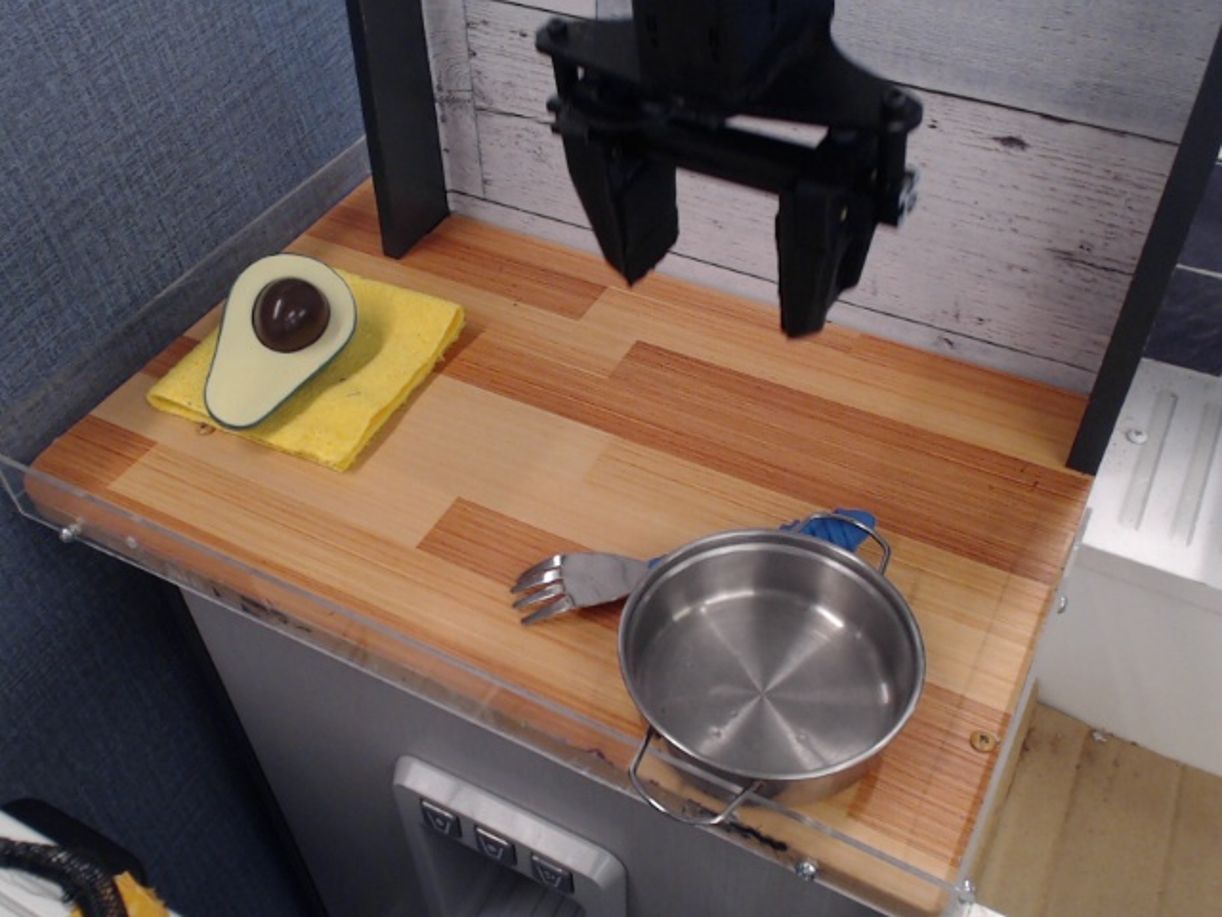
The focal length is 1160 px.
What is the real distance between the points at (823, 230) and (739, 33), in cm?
4.8
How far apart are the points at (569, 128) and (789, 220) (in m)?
0.06
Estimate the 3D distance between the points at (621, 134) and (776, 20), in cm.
5.2
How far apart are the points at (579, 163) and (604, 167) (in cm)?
0.8
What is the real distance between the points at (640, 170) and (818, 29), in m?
0.06
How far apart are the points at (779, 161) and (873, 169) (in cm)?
2.2
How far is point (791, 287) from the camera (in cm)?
28.9
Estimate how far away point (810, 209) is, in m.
0.27
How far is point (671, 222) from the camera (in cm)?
33.5
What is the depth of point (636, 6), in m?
0.26
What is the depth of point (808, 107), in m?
0.26
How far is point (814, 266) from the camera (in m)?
0.28
